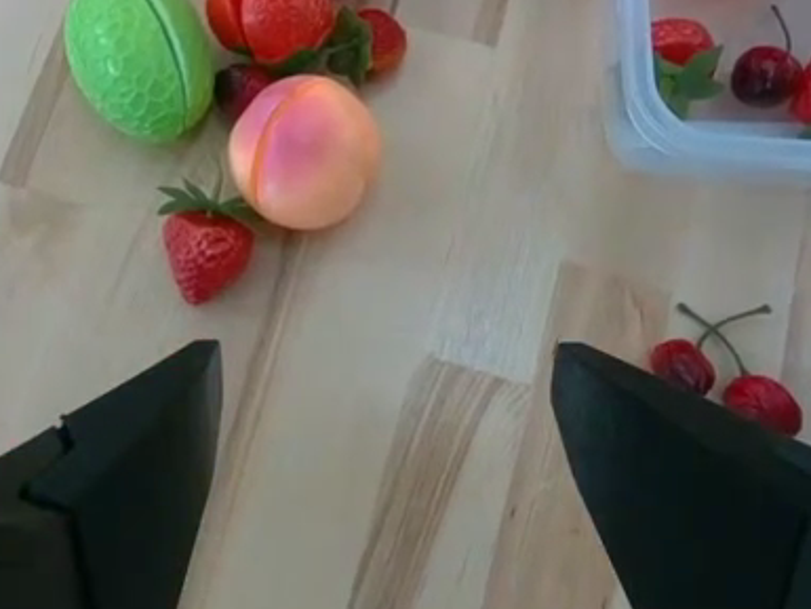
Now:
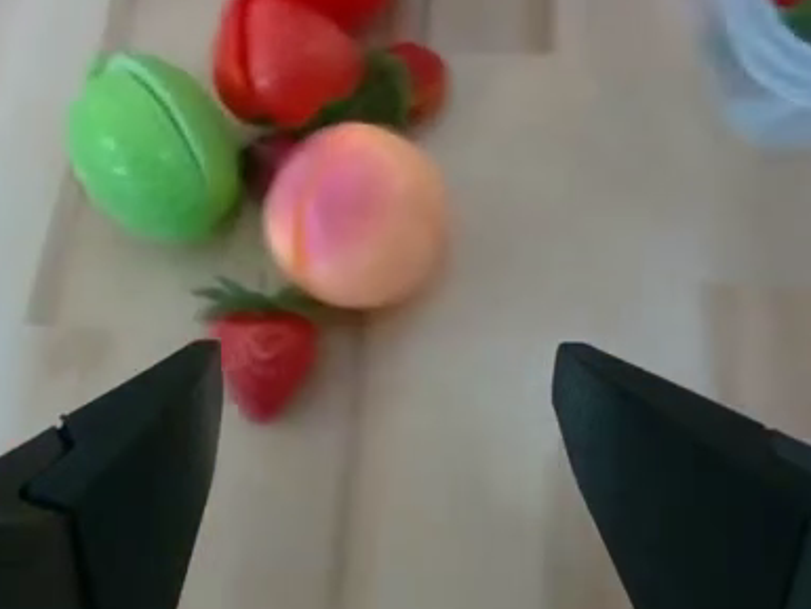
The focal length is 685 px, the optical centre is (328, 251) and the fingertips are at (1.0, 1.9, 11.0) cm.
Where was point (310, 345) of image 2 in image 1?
[247, 250]
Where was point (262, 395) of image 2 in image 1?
[200, 283]
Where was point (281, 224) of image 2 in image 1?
[243, 148]
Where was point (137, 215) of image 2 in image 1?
[119, 111]
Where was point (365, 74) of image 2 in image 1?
[336, 31]
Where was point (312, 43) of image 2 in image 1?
out of view
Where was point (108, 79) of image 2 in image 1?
out of view
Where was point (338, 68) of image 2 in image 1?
[315, 22]
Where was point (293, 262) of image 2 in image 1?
[249, 182]
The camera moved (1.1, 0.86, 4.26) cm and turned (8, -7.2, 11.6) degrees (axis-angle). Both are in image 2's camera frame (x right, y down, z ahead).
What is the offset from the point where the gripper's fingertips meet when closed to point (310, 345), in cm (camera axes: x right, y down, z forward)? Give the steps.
In image 1: (247, 250)
Lens distortion: small
Without the rotation = (247, 250) rotated by (-8, 7.2, -11.6) degrees = (344, 353)
Disparity in x = 344 - 310 = 34 px
Pixels from centre = 344 - 328 = 16 px
Depth = (focal length × move right - pixels from centre × move ahead) / disparity = (685 × 1.1 - 16 × 4.26) / 34 = (753.5 - 68.16) / 34 = 685.34 / 34 = 20.2 cm
Right of the camera = (x - centre x) × depth / focal length = (310 - 328) × 20.2 / 685 = -0.5 cm
Down from the camera = (y - centre y) × depth / focal length = (345 - 251) × 20.2 / 685 = 2.8 cm
Offset = (right, down, depth) - fingertips = (-0.5, 2.8, 20.2) - (1.0, 1.9, 11.0) = (-1.5, 0.9, 9.2) cm
Is that point where the fingertips would close? no
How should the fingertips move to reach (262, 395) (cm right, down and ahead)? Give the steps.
In image 1: (200, 283)
Lens distortion: small
Without the rotation = (200, 283) rotated by (-8, 7.2, -11.6) degrees = (304, 395)
Disparity in x = 304 - 262 = 42 px
Pixels from centre = 304 - 328 = -24 px
Depth = (focal length × move right - pixels from centre × move ahead) / disparity = (685 × 1.1 - (-24) × 4.26) / 42 = (753.5 - (-102.24)) / 42 = 855.74 / 42 = 20.4 cm
Right of the camera = (x - centre x) × depth / focal length = (262 - 328) × 20.4 / 685 = -2.0 cm
Down from the camera = (y - centre y) × depth / focal length = (395 - 251) × 20.4 / 685 = 4.3 cm
Offset = (right, down, depth) - fingertips = (-2.0, 4.3, 20.4) - (1.0, 1.9, 11.0) = (-3.0, 2.4, 9.4) cm
Is that point where the fingertips would close? no
